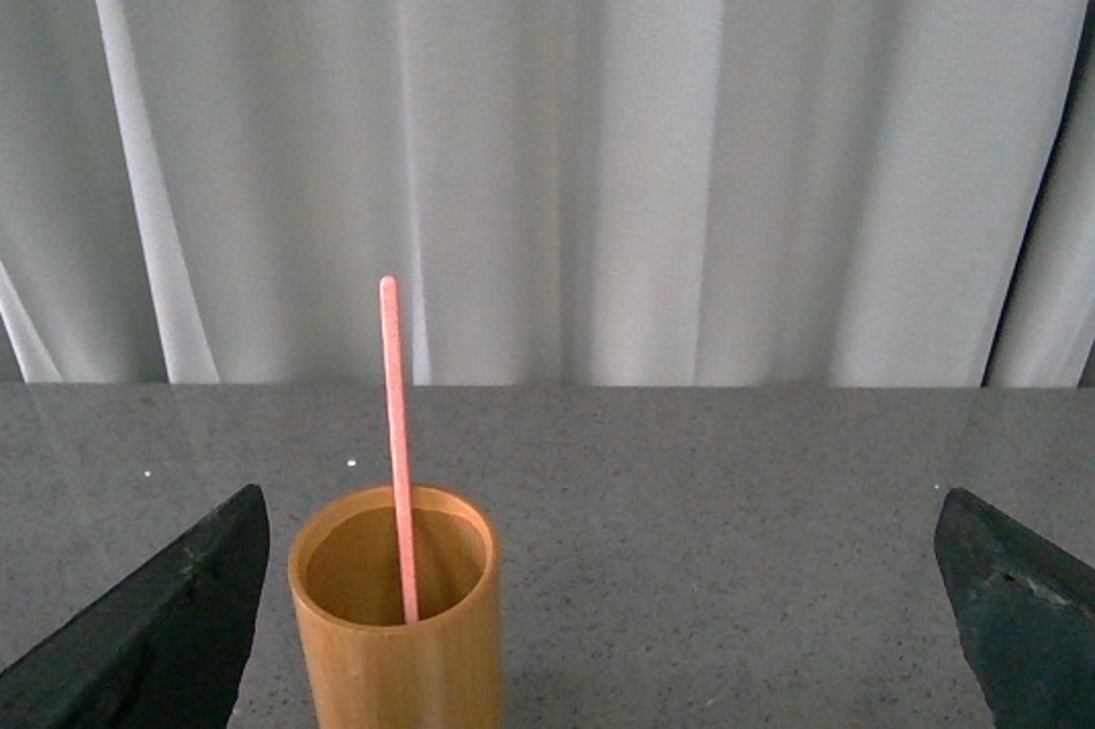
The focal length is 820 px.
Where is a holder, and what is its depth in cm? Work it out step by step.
Position in the image: (399, 664)
Endpoints: (302, 648), (498, 645)
Apparent size = √((498 − 302)² + (648 − 645)²) = 196 px
True size ≈ 7.5 cm
Depth = focal length × true size ÷ apparent size = 820 × 7.5 ÷ 196 = 31.4 cm
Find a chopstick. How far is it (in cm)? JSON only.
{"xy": [399, 442], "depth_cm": 34.3}
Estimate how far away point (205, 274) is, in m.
0.602
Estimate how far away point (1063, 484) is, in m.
0.540
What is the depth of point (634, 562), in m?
0.482
